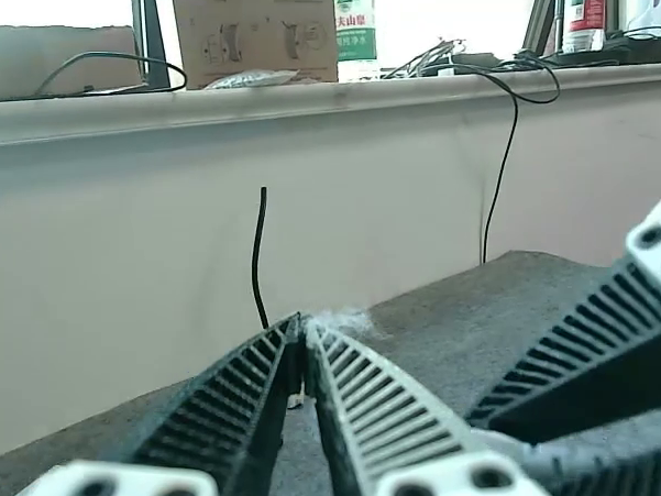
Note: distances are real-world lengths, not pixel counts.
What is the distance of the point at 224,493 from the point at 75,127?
39.6 cm

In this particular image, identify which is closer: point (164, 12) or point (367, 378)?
point (367, 378)

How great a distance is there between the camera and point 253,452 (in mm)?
92

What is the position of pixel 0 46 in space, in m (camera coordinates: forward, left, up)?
(0.392, 0.261, 0.159)

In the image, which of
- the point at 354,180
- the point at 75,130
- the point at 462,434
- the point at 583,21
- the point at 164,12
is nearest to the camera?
the point at 462,434

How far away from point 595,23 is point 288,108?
0.790 meters

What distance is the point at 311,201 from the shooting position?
57.2cm

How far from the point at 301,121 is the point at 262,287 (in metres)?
0.188

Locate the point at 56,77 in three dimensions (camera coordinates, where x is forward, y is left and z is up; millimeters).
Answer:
(411, 225, 140)

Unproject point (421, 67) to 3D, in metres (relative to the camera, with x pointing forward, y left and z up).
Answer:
(0.745, -0.136, 0.269)

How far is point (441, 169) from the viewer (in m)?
0.694

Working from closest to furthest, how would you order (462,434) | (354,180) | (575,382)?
(462,434), (575,382), (354,180)

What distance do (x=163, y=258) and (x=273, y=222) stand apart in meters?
0.125

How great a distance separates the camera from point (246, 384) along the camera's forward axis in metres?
0.103

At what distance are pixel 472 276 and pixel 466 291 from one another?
0.220ft

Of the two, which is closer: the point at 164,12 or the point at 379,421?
the point at 379,421

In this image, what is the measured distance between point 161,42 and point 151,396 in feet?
1.160

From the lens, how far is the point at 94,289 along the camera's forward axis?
446mm

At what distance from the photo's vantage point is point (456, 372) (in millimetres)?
458

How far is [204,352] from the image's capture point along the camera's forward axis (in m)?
0.522

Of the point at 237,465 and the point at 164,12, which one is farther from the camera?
the point at 164,12

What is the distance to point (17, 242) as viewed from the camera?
1.320ft

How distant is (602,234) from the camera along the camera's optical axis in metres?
0.990
